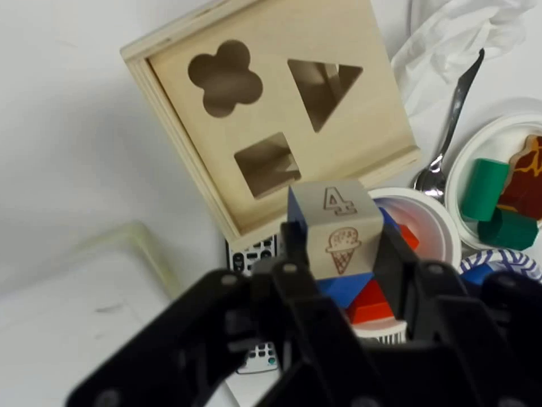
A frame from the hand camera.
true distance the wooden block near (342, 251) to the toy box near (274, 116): 0.132 metres
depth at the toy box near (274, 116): 0.265 metres
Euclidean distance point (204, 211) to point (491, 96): 0.309 metres
